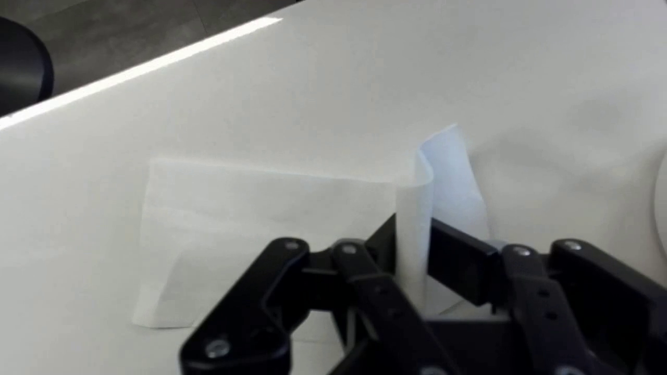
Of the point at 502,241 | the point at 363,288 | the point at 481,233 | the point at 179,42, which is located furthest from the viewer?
the point at 179,42

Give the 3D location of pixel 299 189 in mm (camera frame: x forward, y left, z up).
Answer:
(193, 18, 0)

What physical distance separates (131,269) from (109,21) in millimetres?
1220

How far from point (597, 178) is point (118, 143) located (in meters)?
0.243

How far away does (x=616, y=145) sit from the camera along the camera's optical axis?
0.192 meters

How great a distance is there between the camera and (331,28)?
0.198m

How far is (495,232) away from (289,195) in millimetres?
105

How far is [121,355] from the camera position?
0.192m

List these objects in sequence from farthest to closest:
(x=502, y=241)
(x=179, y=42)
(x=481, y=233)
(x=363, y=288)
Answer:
1. (x=179, y=42)
2. (x=481, y=233)
3. (x=502, y=241)
4. (x=363, y=288)

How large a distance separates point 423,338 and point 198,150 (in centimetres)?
15.5

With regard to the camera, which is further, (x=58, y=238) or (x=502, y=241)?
(x=58, y=238)

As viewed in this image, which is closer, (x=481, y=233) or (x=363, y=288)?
(x=363, y=288)

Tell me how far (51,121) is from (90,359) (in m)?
0.123

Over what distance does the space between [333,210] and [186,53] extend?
0.112m

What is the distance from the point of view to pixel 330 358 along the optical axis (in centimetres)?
18.9

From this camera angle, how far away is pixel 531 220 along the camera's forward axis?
0.191 meters

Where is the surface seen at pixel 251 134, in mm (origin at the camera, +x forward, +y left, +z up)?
(196, 43, 28)

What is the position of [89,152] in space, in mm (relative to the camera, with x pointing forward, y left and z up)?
(197, 127, 19)

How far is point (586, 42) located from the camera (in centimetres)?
19.5

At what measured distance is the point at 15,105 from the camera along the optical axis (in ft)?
3.547

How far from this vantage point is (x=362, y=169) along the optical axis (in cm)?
19.4

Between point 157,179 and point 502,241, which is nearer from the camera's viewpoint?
point 502,241

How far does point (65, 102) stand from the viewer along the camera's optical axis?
0.651 ft
